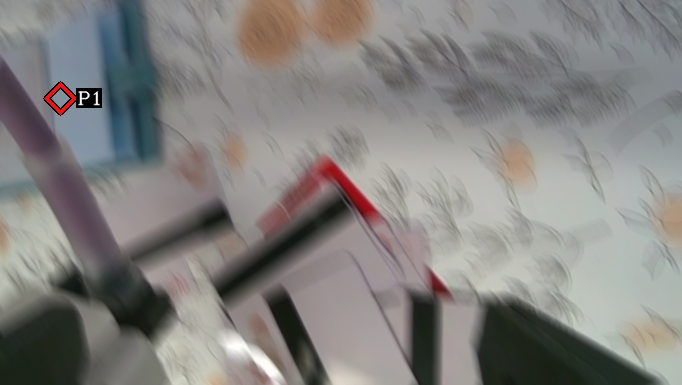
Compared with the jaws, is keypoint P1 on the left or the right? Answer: left
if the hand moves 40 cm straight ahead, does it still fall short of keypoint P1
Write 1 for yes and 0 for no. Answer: 0
